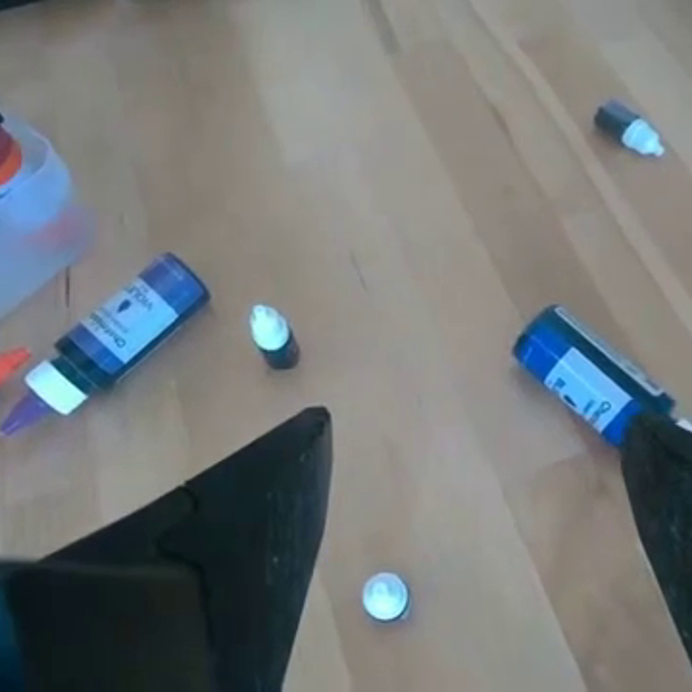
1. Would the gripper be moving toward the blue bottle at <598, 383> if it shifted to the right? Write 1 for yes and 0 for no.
1
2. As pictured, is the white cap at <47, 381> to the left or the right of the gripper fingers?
left
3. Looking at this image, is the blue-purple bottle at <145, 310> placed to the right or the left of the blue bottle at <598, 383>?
left
